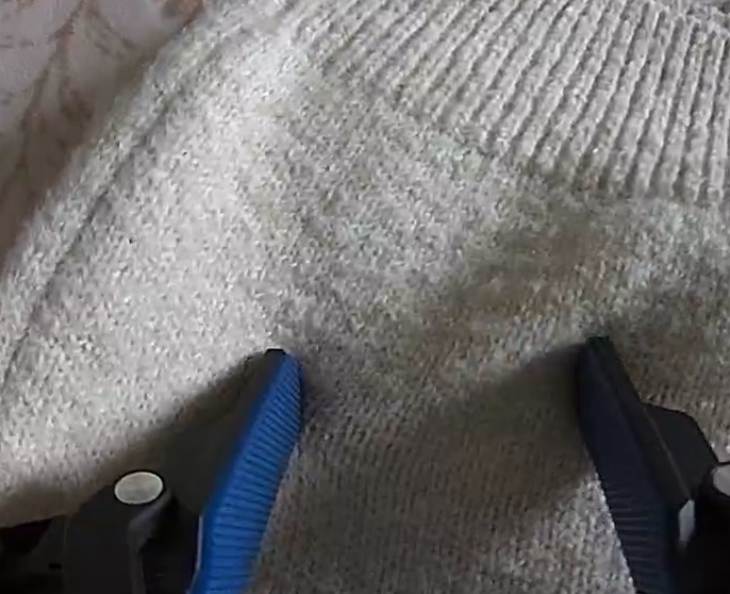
Q1. Any cream sweater in view? (Y/N)
A1. Y

